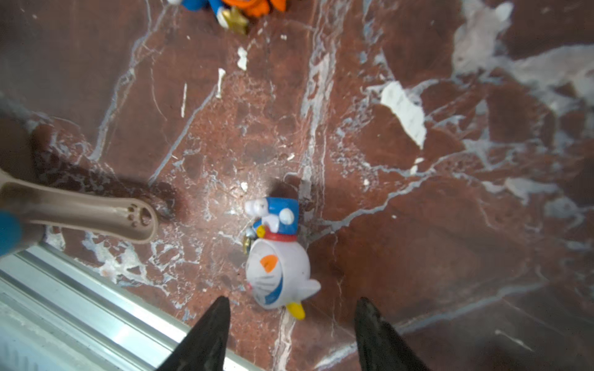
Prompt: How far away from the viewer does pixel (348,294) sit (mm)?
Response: Approximately 105 mm.

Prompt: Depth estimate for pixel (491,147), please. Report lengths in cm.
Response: Approximately 8.0 cm.

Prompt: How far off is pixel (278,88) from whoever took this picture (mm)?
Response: Approximately 94 mm.

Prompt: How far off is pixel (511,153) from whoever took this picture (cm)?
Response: Approximately 7.9 cm.

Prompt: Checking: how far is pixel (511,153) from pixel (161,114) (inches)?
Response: Approximately 6.1 in.

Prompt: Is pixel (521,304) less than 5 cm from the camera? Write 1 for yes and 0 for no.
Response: 0

